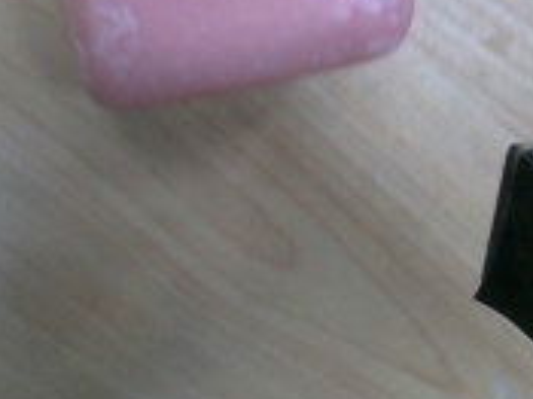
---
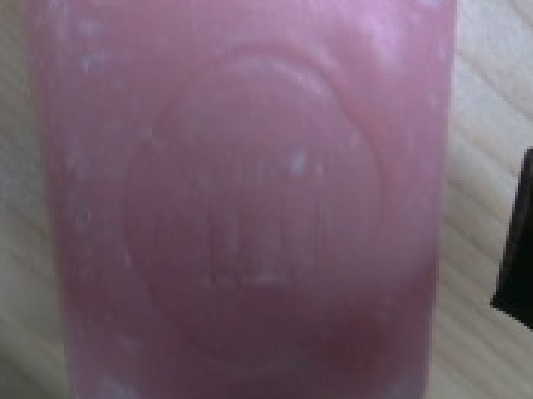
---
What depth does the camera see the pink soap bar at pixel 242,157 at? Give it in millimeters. Roughly 77 mm from the viewpoint.
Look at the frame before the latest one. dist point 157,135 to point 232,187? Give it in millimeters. 18 mm or so.
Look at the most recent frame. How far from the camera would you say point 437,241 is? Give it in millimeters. It's roughly 90 mm from the lens.
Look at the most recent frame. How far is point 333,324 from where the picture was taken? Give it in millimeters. 89 mm or so.
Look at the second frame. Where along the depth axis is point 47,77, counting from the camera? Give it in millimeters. Estimated at 71 mm.
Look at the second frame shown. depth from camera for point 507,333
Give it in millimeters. Roughly 132 mm.
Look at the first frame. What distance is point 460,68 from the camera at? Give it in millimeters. Its depth is about 133 mm.
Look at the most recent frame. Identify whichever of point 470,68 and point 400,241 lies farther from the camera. That's point 470,68.
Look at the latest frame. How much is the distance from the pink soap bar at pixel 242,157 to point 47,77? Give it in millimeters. The distance is about 24 mm.
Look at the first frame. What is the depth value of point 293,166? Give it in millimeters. That's 132 mm.
